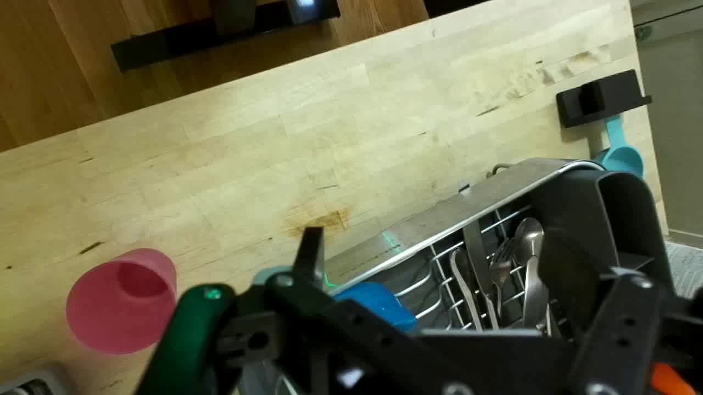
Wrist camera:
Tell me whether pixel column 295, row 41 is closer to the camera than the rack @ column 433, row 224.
no

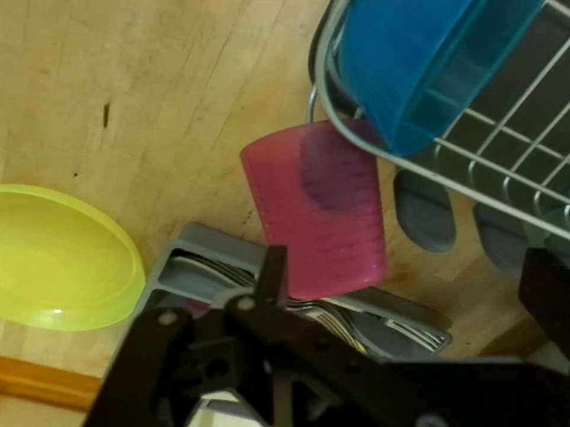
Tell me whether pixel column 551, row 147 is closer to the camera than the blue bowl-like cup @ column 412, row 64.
no

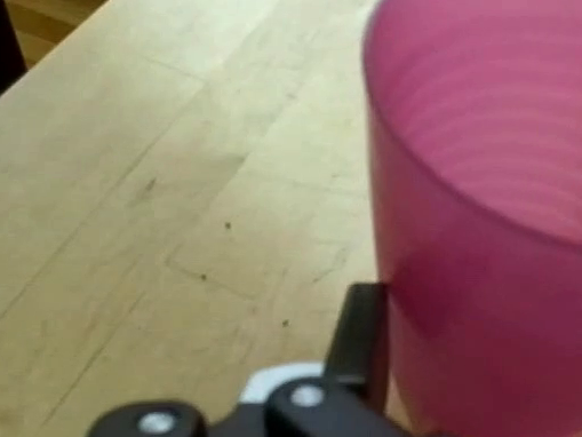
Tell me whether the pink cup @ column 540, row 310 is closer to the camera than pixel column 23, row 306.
yes

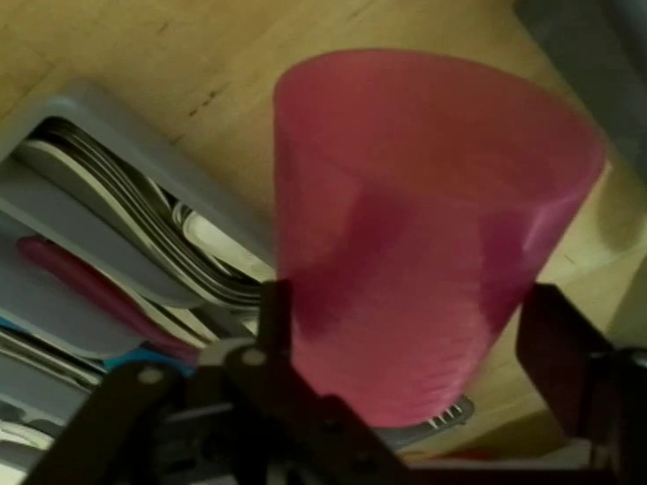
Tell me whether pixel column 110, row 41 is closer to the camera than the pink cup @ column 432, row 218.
no

